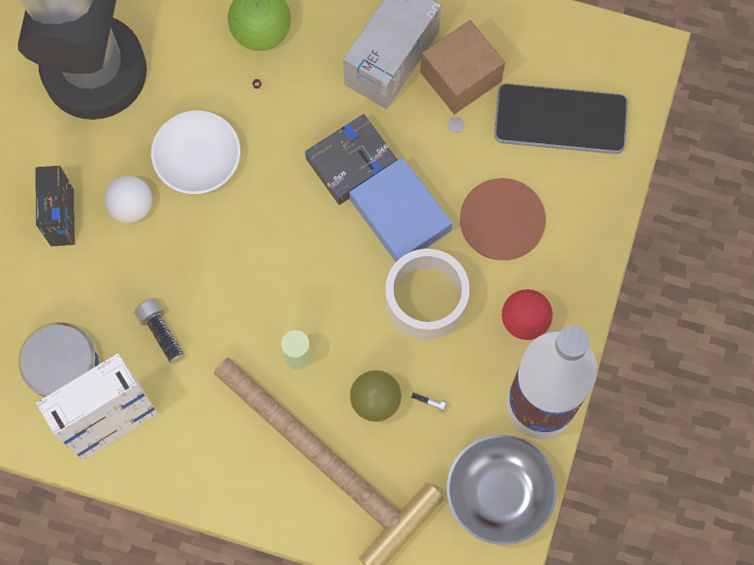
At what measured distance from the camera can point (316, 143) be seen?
1.800 m

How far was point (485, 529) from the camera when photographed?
166.4 centimetres

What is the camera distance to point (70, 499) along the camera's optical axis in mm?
2582

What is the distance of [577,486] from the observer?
2.587 m

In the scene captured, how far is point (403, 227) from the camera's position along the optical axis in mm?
1739

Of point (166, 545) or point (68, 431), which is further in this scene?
point (166, 545)

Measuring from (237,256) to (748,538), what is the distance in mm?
1207

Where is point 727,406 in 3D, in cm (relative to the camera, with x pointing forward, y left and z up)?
(262.4, -59.7, -21.1)

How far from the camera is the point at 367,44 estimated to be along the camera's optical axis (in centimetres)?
175.3

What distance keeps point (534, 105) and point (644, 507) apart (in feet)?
3.294

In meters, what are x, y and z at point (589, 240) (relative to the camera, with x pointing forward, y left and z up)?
(1.767, -0.244, 0.048)

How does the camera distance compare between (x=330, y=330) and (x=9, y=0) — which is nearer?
(x=330, y=330)

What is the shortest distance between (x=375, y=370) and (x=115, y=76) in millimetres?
463

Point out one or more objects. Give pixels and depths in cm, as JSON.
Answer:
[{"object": "box", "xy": [350, 157], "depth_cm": 176.5}, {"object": "bottle", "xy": [551, 382], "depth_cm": 149.9}]

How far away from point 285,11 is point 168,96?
172mm

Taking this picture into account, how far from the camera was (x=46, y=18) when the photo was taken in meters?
1.607

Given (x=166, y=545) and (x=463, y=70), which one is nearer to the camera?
(x=463, y=70)

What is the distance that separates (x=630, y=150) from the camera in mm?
1797
